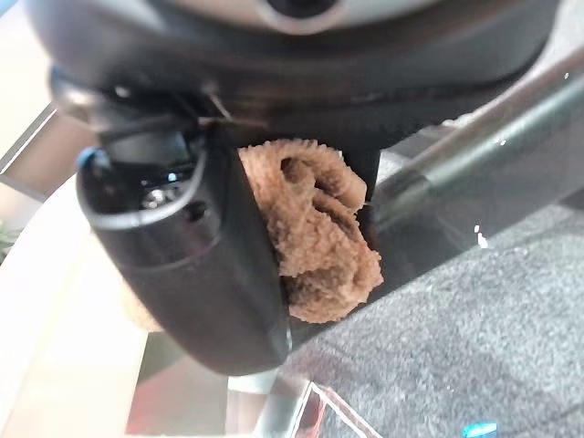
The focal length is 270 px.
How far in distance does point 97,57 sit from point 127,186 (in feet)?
0.079

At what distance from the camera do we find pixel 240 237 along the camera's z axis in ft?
0.212

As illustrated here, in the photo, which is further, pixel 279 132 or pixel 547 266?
pixel 547 266

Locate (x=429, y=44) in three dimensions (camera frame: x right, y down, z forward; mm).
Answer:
(23, -30, 45)

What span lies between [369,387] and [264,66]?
0.454m

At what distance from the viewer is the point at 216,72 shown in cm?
5.1

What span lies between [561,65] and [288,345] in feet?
0.773

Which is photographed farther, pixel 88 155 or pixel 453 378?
pixel 453 378

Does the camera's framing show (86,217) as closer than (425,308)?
Yes

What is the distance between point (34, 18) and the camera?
47mm

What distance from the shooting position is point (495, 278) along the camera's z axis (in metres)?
0.394

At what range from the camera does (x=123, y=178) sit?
0.197 ft

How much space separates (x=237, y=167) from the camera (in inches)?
2.61

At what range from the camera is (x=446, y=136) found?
19.0 cm

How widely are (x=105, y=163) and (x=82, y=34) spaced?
0.027 meters

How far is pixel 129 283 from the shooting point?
6.3 cm

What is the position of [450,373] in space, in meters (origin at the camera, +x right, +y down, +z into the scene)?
(0.215, 0.198, 0.374)
